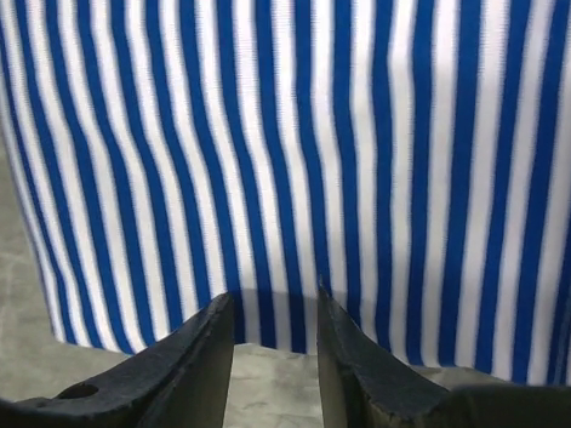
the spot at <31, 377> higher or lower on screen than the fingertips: lower
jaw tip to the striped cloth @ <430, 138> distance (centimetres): 6.8
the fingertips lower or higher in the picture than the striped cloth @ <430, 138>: lower
